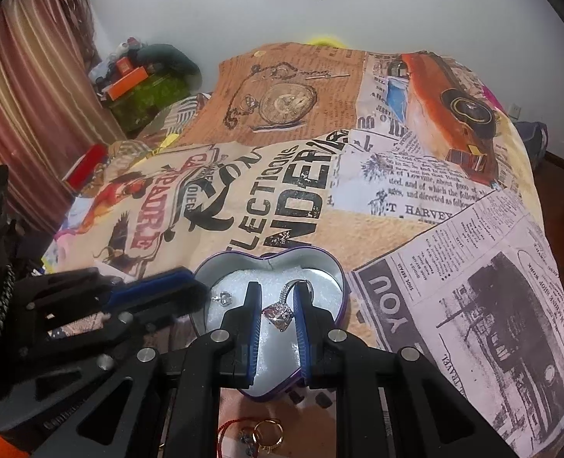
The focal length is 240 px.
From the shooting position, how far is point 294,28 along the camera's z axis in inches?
37.88

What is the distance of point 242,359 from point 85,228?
0.373 metres

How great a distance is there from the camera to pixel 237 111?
0.476 meters

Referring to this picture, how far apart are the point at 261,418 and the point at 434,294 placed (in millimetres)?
145

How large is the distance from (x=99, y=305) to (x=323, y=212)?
0.180 metres

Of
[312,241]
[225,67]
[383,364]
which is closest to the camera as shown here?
[383,364]

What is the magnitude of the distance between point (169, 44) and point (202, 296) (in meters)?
1.840

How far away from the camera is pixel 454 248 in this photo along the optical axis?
0.157 m

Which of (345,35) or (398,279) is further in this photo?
(345,35)

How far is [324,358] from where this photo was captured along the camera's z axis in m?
0.072

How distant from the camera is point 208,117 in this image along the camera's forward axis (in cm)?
51.6

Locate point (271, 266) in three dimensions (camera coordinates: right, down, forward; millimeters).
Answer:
(-7, 25, 158)

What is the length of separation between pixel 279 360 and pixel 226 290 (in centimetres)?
6.1

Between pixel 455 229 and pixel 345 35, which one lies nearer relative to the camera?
pixel 455 229

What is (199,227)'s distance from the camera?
21.9 centimetres

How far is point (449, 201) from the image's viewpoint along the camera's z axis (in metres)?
0.180

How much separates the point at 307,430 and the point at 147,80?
1.702m

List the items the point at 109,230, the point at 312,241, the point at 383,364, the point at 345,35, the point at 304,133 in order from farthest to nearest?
1. the point at 345,35
2. the point at 304,133
3. the point at 109,230
4. the point at 312,241
5. the point at 383,364

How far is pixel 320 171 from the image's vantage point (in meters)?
0.220

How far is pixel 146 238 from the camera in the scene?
9.70 inches

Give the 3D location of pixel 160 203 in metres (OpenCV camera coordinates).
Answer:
(-0.152, -0.033, 0.271)

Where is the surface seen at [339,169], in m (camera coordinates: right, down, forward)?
(0.054, -0.056, 0.216)

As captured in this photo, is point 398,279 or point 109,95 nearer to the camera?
point 398,279
